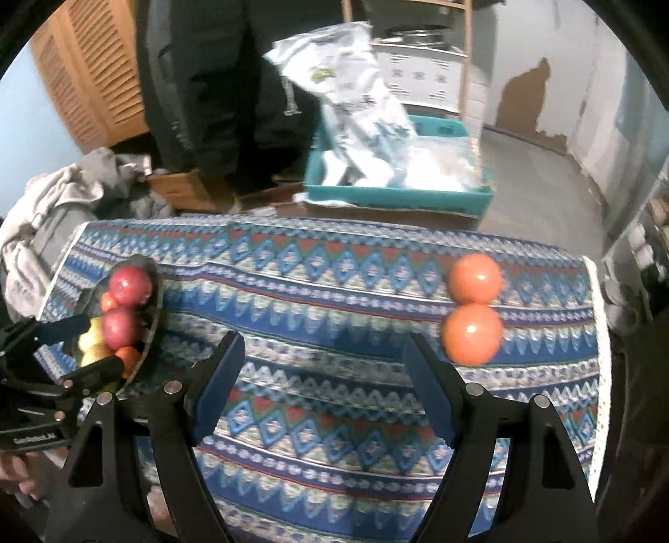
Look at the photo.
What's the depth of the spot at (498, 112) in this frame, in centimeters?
101.0 centimeters
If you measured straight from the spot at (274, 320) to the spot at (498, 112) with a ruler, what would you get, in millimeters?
1594 millimeters
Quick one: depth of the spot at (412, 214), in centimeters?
44.6 centimeters
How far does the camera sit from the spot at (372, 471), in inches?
7.8 inches
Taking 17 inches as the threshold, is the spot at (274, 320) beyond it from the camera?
no
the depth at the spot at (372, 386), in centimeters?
25.5 centimeters
